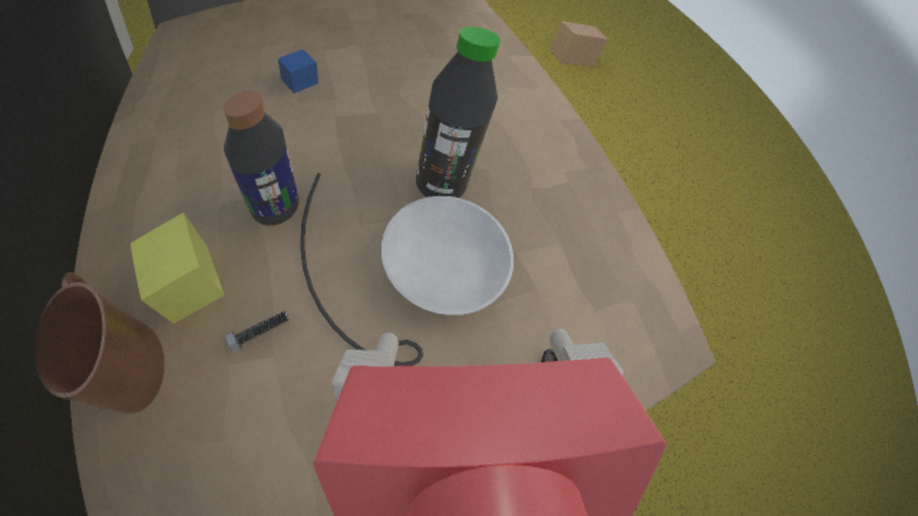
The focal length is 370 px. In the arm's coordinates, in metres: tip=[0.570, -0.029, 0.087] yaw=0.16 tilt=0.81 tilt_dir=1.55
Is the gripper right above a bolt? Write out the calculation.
Bolt: pixel (254, 331)
Where the gripper would land, going straight down: (436, 380)
Offset right in the image ≈ -0.150 m
Offset up in the image ≈ 0.027 m
Image right, in the arm's axes = (cos(yaw), sin(yaw)) = (cos(0.16), sin(0.16)) = (0.987, 0.159)
Image up, in the arm's axes = (-sin(yaw), cos(yaw)) = (-0.159, 0.987)
Move = offset right × image right + offset up × image up = -0.150 × (0.987, 0.159) + 0.027 × (-0.159, 0.987) = (-0.152, 0.003) m
Goal = tip + move = (0.570, -0.029) + (-0.152, 0.003) = (0.418, -0.026) m
Length of the move = √((-0.152)² + 0.003²) = 0.152 m
Lined up (within 0.02 m)? 0.152 ≥ 0.02, so no
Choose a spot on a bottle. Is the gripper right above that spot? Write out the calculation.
Bottle: pixel (458, 115)
Where the gripper would land, going straight down: (436, 380)
Offset right in the image ≈ 0.000 m
Offset up in the image ≈ 0.174 m
Image right, in the arm's axes = (cos(yaw), sin(yaw)) = (cos(0.16), sin(0.16)) = (0.987, 0.159)
Image up, in the arm's axes = (-sin(yaw), cos(yaw)) = (-0.159, 0.987)
Move = offset right × image right + offset up × image up = 0.000 × (0.987, 0.159) + 0.174 × (-0.159, 0.987) = (-0.028, 0.172) m
Goal = tip + move = (0.570, -0.029) + (-0.028, 0.172) = (0.542, 0.143) m
Length of the move = √((-0.028)² + 0.172²) = 0.174 m
Lined up (within 0.02 m)? 0.174 ≥ 0.02, so no
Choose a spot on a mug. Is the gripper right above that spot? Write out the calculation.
Mug: pixel (76, 349)
Where the gripper would land, going straight down: (436, 380)
Offset right in the image ≈ -0.320 m
Offset up in the image ≈ -0.019 m, after correcting for the viewing angle (in raw pixels, the point is above the landing spot)
Image right, in the arm's axes = (cos(yaw), sin(yaw)) = (cos(0.16), sin(0.16)) = (0.987, 0.159)
Image up, in the arm's axes = (-sin(yaw), cos(yaw)) = (-0.159, 0.987)
Move = offset right × image right + offset up × image up = -0.320 × (0.987, 0.159) + (-0.019) × (-0.159, 0.987) = (-0.313, -0.070) m
Goal = tip + move = (0.570, -0.029) + (-0.313, -0.070) = (0.257, -0.099) m
Length of the move = √((-0.313)² + (-0.070)²) = 0.321 m
Lined up (within 0.02 m)? 0.321 ≥ 0.02, so no
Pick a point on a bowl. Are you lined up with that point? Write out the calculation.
Bowl: pixel (446, 255)
Where the gripper would land, going straight down: (436, 380)
Offset right in the image ≈ 0.009 m
Offset up in the image ≈ 0.112 m
Image right, in the arm's axes = (cos(yaw), sin(yaw)) = (cos(0.16), sin(0.16)) = (0.987, 0.159)
Image up, in the arm's axes = (-sin(yaw), cos(yaw)) = (-0.159, 0.987)
Move = offset right × image right + offset up × image up = 0.009 × (0.987, 0.159) + 0.112 × (-0.159, 0.987) = (-0.009, 0.112) m
Goal = tip + move = (0.570, -0.029) + (-0.009, 0.112) = (0.561, 0.083) m
Length of the move = √((-0.009)² + 0.112²) = 0.112 m
Lined up (within 0.02 m)? 0.112 ≥ 0.02, so no
